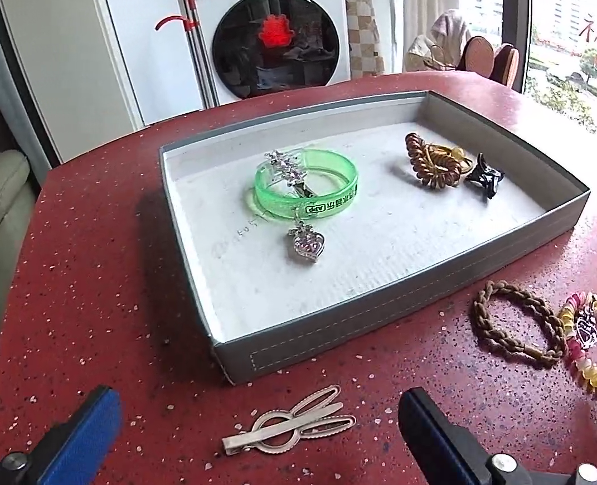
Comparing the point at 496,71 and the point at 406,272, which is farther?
the point at 496,71

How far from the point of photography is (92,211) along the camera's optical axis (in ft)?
0.911

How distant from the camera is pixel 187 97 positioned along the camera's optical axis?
1196mm

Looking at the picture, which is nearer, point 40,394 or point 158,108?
point 40,394

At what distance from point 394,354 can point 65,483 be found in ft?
0.469

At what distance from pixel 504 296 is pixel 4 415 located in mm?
306

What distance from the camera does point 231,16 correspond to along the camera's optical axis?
1022 mm

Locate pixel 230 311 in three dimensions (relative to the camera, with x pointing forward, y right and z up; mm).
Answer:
(175, -35, -36)

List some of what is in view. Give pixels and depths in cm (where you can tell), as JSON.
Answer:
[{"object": "silver rabbit-shaped hair clip", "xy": [289, 426], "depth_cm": 12.7}, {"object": "green bangle", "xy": [306, 187]}, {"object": "heart pendant", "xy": [301, 243], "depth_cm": 20.0}, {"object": "grey tray", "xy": [412, 306], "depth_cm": 16.1}, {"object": "braided brown bracelet", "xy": [518, 326]}, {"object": "brown spiral hair tie", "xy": [428, 164]}]

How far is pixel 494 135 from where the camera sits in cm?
27.9

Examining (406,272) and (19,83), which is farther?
(19,83)

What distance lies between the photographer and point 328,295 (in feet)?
0.584

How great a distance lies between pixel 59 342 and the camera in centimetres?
16.9

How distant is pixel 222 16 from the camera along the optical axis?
1.011 meters

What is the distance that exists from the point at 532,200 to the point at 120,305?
319 millimetres

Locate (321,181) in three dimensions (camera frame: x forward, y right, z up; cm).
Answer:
(25.8, 1.8, 4.6)

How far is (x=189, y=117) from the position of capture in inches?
16.53

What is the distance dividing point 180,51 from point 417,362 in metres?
1.286
